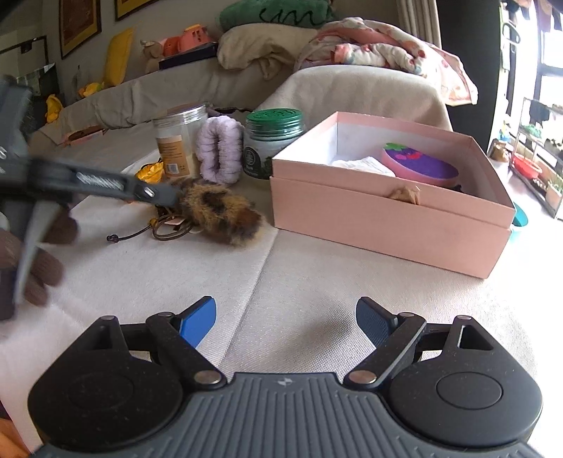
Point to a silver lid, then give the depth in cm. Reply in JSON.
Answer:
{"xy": [179, 114], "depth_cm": 26.5}

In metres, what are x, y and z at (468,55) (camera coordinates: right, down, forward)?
(0.621, -0.621, 0.557)

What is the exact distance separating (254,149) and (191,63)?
105.2cm

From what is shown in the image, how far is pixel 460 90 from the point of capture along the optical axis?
0.438 m

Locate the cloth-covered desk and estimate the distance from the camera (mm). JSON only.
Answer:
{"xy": [317, 289], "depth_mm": 183}

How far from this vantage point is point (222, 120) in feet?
0.888

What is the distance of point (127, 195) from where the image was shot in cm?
16.3

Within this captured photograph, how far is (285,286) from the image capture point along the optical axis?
187mm

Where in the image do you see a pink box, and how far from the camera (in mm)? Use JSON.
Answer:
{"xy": [387, 218], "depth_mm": 184}

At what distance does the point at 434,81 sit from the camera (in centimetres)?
42.4

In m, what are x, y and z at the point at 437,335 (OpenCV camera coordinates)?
(0.055, 0.035, 0.078)

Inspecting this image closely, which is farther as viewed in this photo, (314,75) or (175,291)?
(314,75)

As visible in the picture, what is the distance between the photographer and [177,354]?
0.063 metres

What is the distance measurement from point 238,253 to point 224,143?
13.8cm

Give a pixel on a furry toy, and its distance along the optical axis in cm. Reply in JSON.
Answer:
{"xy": [220, 210], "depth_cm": 21.0}

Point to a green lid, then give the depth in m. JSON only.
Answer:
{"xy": [274, 116], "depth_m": 0.268}

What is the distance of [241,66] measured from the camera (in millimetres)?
878

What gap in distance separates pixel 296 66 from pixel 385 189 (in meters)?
0.662

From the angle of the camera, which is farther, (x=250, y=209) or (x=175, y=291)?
(x=250, y=209)

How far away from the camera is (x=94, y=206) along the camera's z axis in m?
0.312

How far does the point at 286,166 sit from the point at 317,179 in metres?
0.026

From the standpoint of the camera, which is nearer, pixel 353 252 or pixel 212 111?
pixel 353 252
